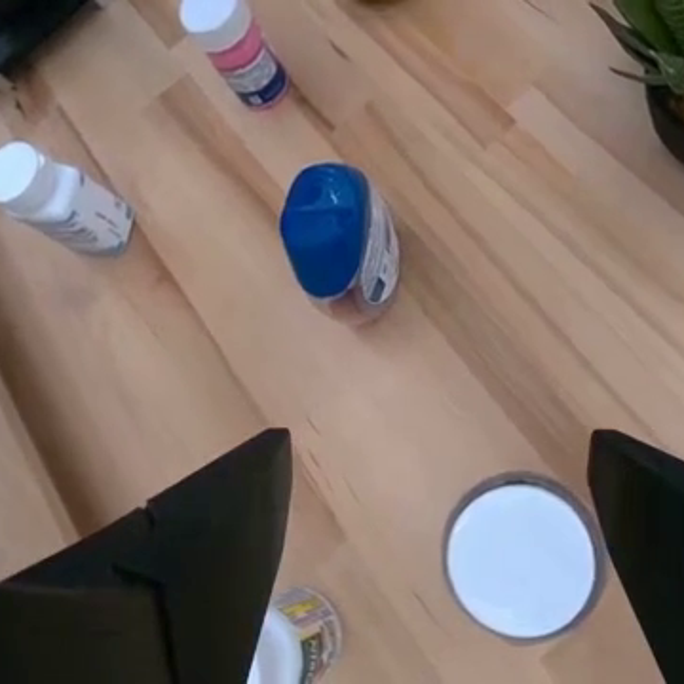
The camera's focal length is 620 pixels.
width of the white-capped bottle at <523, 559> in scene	5.5 centimetres
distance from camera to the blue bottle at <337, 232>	28.8 centimetres
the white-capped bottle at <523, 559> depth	20.9 centimetres
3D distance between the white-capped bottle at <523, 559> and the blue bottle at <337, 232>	16.3 centimetres
